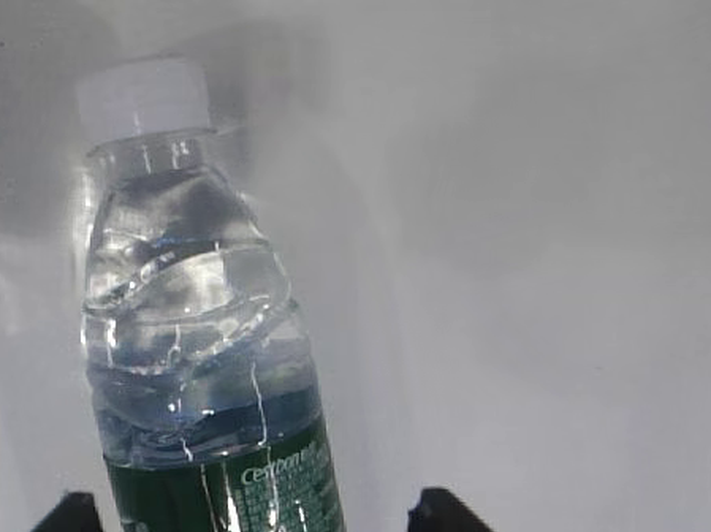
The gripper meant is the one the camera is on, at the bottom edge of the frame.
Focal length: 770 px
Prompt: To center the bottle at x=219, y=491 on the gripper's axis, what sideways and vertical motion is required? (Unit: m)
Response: left by 0.008 m / down by 0.035 m

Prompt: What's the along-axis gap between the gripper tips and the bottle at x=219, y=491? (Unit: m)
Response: 0.056 m

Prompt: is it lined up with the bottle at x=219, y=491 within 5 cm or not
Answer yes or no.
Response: yes

